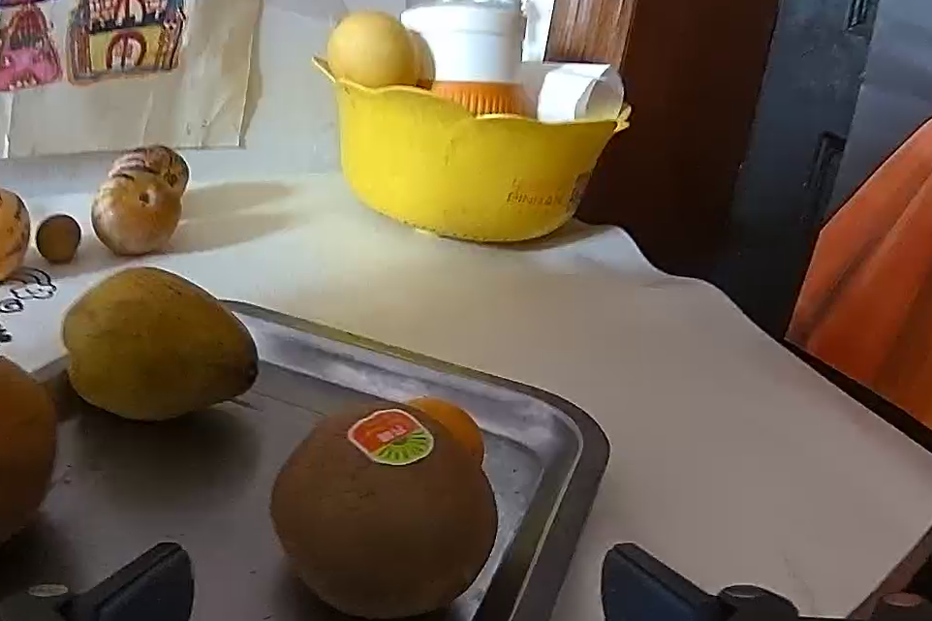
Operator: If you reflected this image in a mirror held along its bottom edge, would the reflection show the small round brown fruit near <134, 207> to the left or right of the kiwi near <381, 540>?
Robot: left
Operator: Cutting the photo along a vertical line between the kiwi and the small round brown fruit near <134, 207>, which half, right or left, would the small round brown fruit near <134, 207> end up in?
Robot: left
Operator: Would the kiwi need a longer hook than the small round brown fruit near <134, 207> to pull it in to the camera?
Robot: no
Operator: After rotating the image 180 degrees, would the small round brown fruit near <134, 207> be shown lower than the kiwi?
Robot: yes
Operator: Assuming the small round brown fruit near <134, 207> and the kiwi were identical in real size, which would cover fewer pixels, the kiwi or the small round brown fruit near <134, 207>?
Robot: the small round brown fruit
